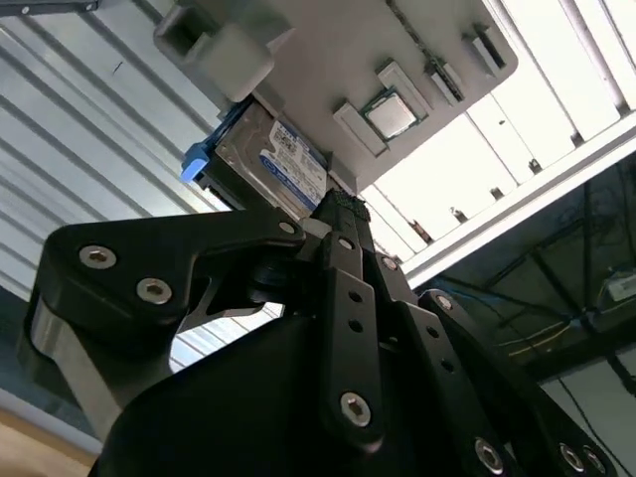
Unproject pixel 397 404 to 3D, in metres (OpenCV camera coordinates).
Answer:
(0.017, 0.035, 0.081)

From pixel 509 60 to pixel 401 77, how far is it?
0.258 ft

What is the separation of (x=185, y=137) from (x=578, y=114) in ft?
1.144

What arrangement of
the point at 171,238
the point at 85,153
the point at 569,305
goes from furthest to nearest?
the point at 569,305 > the point at 85,153 > the point at 171,238

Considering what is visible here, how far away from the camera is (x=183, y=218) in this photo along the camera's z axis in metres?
0.098

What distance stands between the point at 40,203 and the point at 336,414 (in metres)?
0.454

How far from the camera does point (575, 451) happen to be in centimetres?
8.3

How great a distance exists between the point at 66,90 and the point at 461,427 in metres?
0.403

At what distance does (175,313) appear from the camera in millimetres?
73

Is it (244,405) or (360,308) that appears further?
(360,308)

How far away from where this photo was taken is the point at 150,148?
369mm

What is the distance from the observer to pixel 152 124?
35.7 cm

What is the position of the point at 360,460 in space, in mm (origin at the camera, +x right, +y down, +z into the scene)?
(7, 36, 62)

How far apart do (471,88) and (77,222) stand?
408 mm

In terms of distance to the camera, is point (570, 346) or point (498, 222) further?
point (570, 346)

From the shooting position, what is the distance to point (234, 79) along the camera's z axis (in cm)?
19.4

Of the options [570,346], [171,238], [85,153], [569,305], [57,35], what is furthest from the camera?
[570,346]

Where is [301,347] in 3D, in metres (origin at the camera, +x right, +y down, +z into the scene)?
(-0.003, 0.024, 0.085)

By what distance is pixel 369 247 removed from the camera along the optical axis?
0.137m

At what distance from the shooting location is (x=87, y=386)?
71 millimetres

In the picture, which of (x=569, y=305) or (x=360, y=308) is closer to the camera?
(x=360, y=308)

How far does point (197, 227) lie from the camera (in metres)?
0.098

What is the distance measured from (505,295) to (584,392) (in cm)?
50.2
